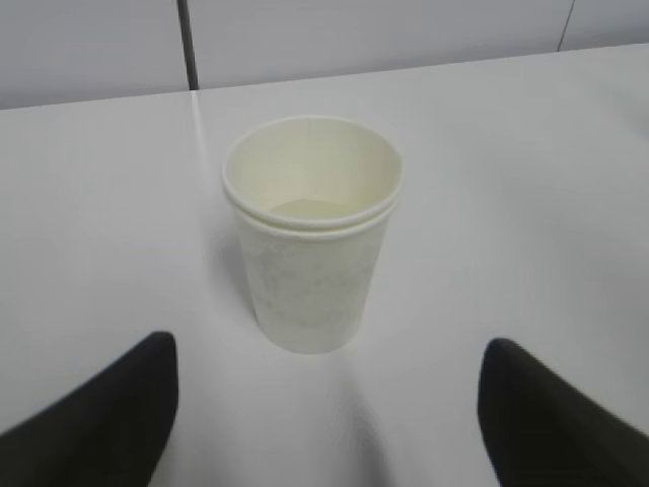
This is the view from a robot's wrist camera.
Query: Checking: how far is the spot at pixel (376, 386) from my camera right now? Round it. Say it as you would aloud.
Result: Twenty-one centimetres.
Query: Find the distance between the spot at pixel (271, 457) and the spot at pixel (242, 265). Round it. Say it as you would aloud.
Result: Ten centimetres.
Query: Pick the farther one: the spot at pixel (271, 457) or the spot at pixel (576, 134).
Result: The spot at pixel (576, 134).
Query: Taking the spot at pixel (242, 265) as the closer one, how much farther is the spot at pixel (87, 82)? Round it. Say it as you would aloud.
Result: Fifteen centimetres.
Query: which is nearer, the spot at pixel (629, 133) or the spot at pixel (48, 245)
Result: The spot at pixel (48, 245).
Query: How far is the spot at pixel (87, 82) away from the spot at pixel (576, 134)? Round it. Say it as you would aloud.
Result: Thirty-nine centimetres.
